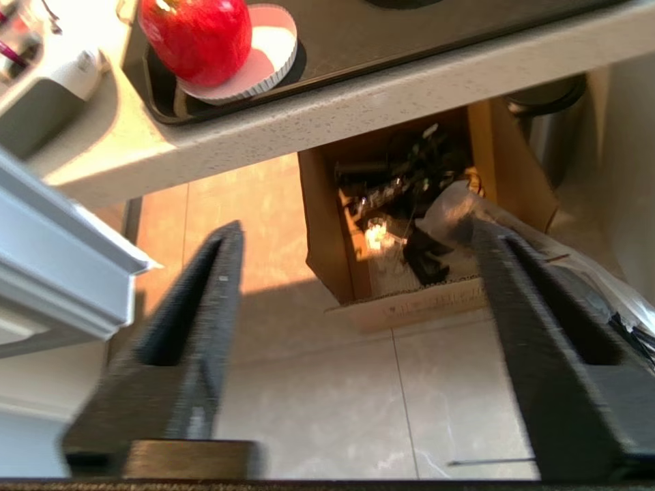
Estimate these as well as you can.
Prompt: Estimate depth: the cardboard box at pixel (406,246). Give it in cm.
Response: 123.8 cm

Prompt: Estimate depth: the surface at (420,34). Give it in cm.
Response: 33.3 cm

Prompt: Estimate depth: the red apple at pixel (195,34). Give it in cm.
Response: 30.3 cm

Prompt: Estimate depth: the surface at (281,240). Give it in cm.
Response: 136.8 cm

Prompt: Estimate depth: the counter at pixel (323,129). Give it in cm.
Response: 35.4 cm

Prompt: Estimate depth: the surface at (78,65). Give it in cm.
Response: 38.2 cm

